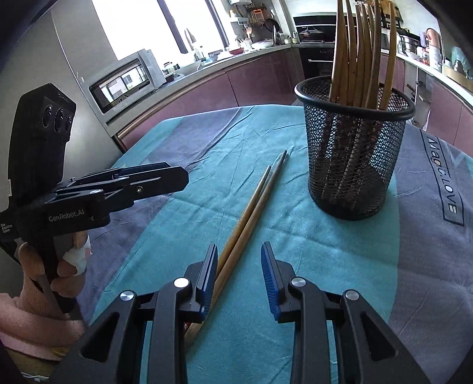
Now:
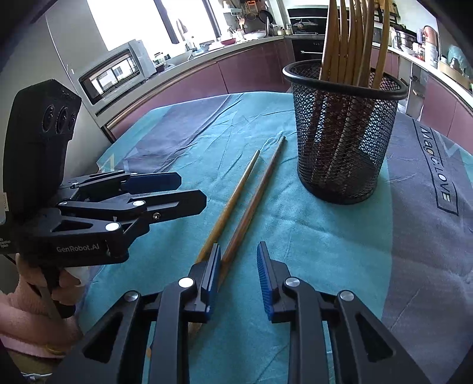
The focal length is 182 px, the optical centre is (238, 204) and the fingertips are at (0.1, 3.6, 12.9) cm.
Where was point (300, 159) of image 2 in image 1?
[311, 176]
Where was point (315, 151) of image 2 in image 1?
[326, 167]
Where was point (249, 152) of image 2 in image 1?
[261, 167]
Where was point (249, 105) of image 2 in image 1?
[260, 118]
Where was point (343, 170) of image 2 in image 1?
[352, 188]
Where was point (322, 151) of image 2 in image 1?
[332, 170]
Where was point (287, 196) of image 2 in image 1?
[298, 213]
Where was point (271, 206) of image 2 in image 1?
[282, 223]
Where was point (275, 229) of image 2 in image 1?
[286, 245]
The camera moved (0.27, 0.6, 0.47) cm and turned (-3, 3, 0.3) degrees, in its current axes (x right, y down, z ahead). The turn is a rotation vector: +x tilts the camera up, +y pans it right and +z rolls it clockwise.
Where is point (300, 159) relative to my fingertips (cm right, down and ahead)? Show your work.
Same point in image 1: (311, 176)
Lens distortion: small
Without the rotation = (311, 176) rotated by (3, -3, -0.3) degrees = (301, 166)
Parallax in y = 166 - 159 = 7 px, too small to triangulate
Depth by eye ~ 14.7 cm
Right of the camera ~ 5.3 cm
Down from the camera ~ -3.9 cm
Offset = (right, down, depth) - fingertips = (5.3, -3.9, 14.7) - (0.1, 3.6, 12.9) = (5.2, -7.5, 1.8) cm
Between the fingers? no
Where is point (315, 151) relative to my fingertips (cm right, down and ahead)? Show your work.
Same point in image 1: (326, 167)
Lens distortion: too large to triangulate
Depth by eye ~ 12.0 cm
Right of the camera ~ 5.6 cm
Down from the camera ~ -3.9 cm
Offset = (right, down, depth) - fingertips = (5.6, -3.9, 12.0) - (0.1, 3.6, 12.9) = (5.5, -7.5, -0.9) cm
Between the fingers? no
